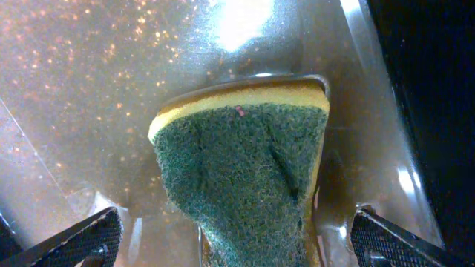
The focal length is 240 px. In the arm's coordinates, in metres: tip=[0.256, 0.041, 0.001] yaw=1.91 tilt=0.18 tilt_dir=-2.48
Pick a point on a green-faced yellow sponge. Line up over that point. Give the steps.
Green-faced yellow sponge: pixel (237, 170)
Going straight down, the gripper lands at: (234, 220)
Offset right in the picture ≈ 0.001 m
Offset up in the picture ≈ 0.028 m
Picture right, in the arm's axes = (cos(yaw), sin(yaw)) = (cos(1.91), sin(1.91)) = (-0.333, 0.943)
Picture up, in the arm's axes = (-sin(yaw), cos(yaw)) = (-0.943, -0.333)
Move = offset right × picture right + offset up × picture up = 0.001 × (-0.333, 0.943) + 0.028 × (-0.943, -0.333) = (-0.027, -0.008) m
Goal = tip + move = (0.256, 0.041) + (-0.027, -0.008) = (0.229, 0.033) m
Distance to move = √((-0.027)² + (-0.008)²) = 0.028 m
Lined up before moving (within 0.02 m)? 0.028 ≥ 0.02, so no
